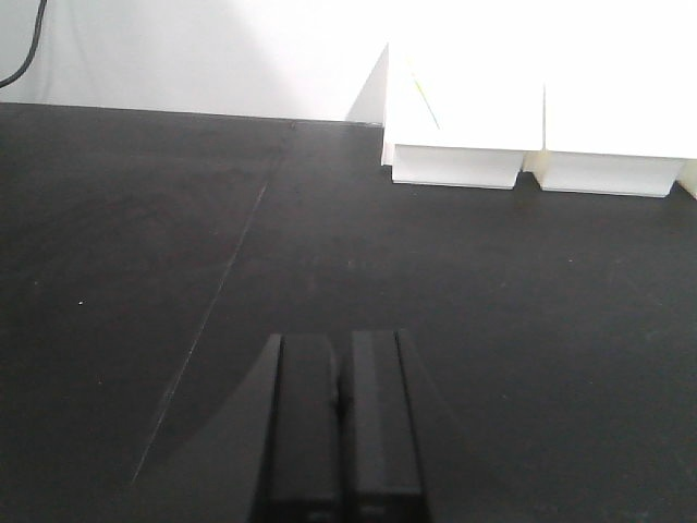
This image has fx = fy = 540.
Comparing the spot at pixel (214, 300) with the spot at pixel (555, 170), the nearer to the camera is the spot at pixel (214, 300).
The scene depth at the spot at pixel (34, 359) is 0.341 meters.
In this image, the depth of the spot at pixel (658, 441) is roughly 0.303 meters.
Between the spot at pixel (161, 491) and the spot at pixel (596, 489), the nearer to the camera turns out to be the spot at pixel (161, 491).
Relative to the camera, the spot at pixel (156, 427) sits at a depth of 0.299 meters.
The distance separating the spot at pixel (214, 300) and the spot at pixel (156, 427) is roughly 0.117 meters.
